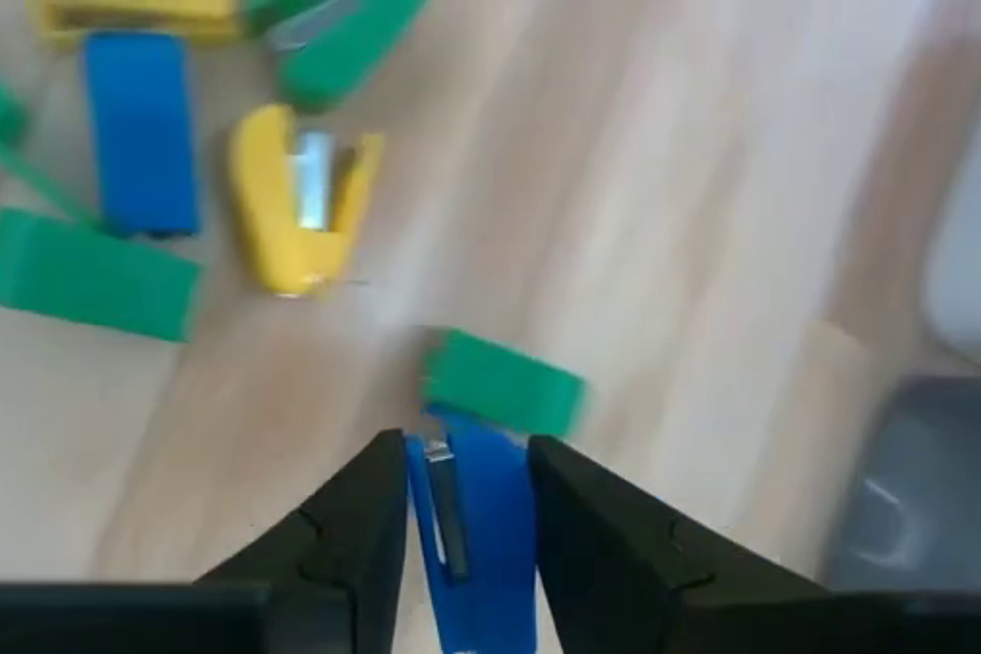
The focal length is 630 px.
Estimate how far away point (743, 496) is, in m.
0.200
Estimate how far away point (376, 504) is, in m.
0.078
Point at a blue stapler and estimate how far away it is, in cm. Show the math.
Pixel: (480, 562)
Edges: (423, 554), (534, 540)
Span in pixels = √((534 - 423)² + (554 - 540)²) = 112 px
Real span ≈ 1.7 cm
Depth = focal length · real span / span in pixels = 630 · 1.7 / 112 = 9.6 cm
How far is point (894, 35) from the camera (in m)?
0.206
